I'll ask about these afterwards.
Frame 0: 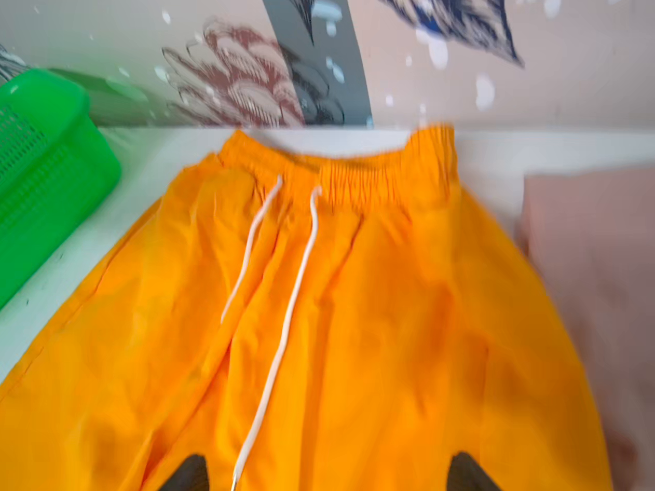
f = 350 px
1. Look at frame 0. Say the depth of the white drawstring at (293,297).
294 millimeters.
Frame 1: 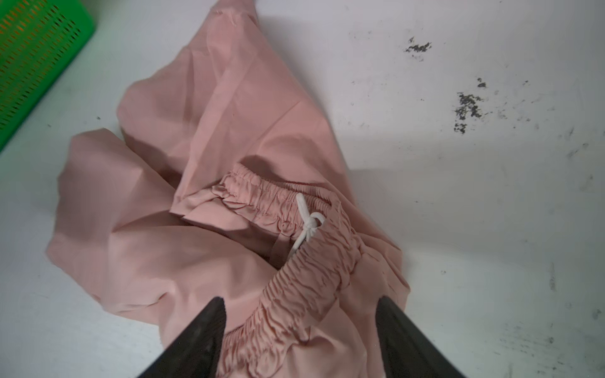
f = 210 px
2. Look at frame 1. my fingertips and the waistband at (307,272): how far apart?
47 millimeters.
